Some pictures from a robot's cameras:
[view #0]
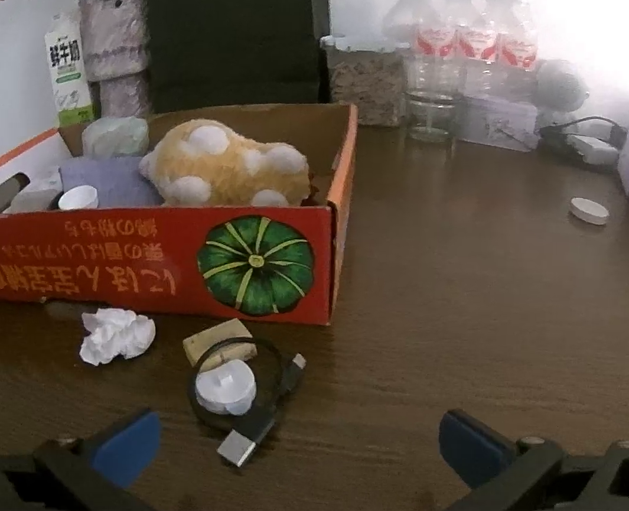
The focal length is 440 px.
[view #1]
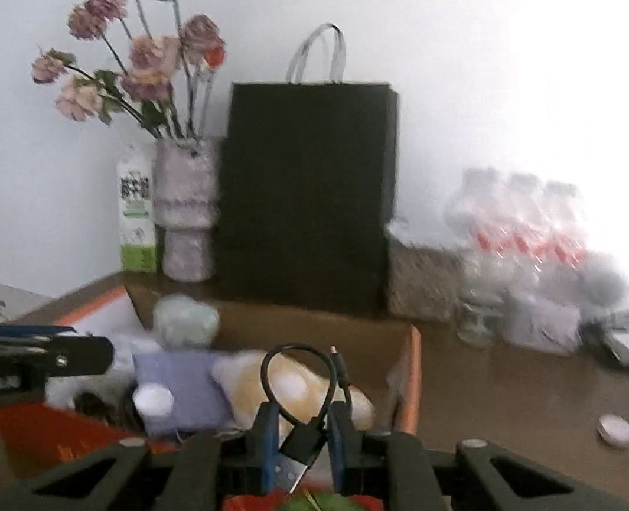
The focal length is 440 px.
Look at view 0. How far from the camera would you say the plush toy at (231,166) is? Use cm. Somewhere near 26.6 cm.
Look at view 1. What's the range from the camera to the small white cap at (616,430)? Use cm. Somewhere near 34.3 cm.
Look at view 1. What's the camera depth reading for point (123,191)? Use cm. Approximately 74.1 cm.
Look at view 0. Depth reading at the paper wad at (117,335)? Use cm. Around 20.8 cm.
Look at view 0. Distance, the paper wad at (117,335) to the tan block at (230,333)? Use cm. Around 6.0 cm, point to point.
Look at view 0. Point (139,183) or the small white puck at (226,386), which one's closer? The small white puck at (226,386) is nearer.
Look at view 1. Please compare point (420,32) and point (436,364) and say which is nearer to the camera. That would be point (436,364).
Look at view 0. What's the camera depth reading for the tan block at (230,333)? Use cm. Roughly 21.6 cm from the viewpoint.
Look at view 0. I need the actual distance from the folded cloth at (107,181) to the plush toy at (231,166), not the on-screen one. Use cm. Straight line: 12.3 cm.
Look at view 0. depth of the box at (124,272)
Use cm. The box at (124,272) sits about 23.0 cm away.
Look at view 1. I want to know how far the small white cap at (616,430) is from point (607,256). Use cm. About 32.7 cm.
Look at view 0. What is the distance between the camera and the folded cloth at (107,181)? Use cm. I'd estimate 31.7 cm.
